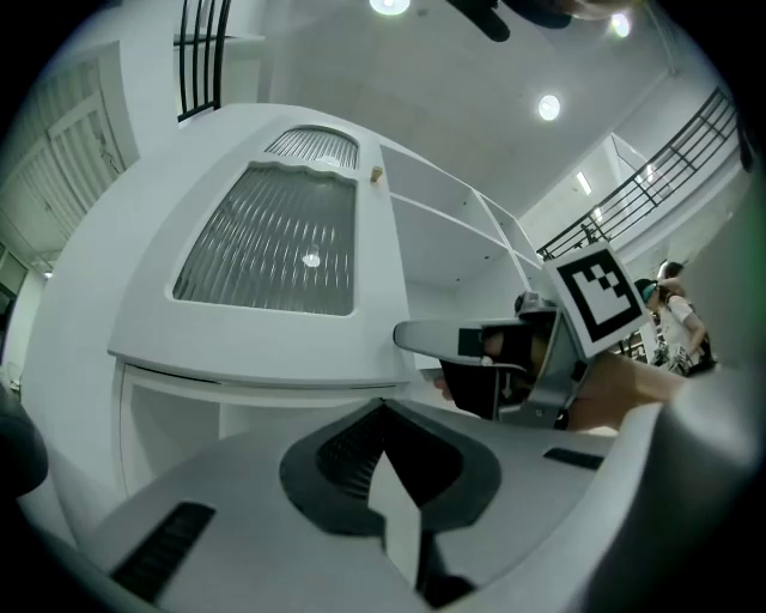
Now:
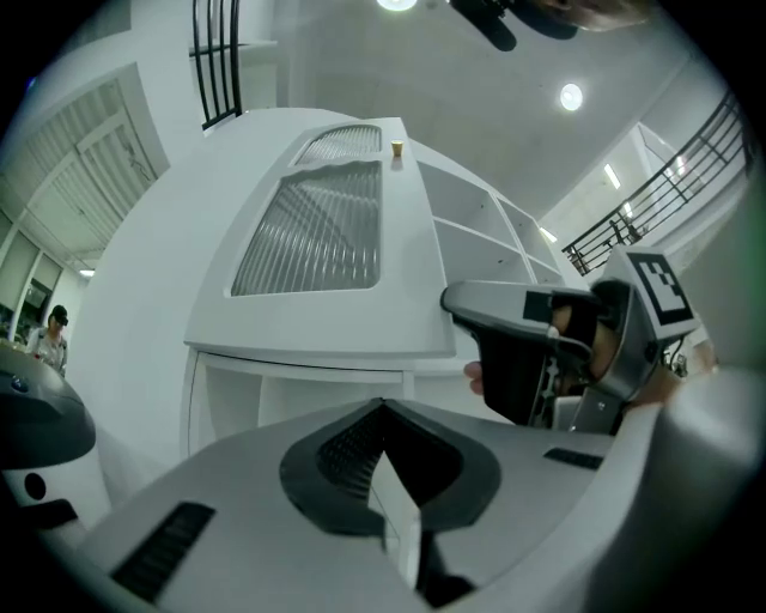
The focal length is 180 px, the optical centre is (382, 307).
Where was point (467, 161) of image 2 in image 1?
[444, 165]
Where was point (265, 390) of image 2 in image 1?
[226, 409]
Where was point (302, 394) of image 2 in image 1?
[270, 413]
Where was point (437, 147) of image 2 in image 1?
[415, 151]
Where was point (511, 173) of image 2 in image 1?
[487, 178]
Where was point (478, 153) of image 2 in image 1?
[455, 158]
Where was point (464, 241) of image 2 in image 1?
[453, 233]
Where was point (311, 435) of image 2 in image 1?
on the gripper
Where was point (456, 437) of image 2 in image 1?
on the gripper
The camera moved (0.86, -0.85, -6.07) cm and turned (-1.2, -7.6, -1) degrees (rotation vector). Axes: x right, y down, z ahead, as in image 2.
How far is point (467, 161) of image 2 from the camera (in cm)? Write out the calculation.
In image 1: (444, 165)
Lens distortion: too large to triangulate
Depth ≈ 290.1 cm
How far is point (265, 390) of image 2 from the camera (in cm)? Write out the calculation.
In image 1: (226, 409)
Lens distortion: too large to triangulate
Depth ≈ 35.8 cm
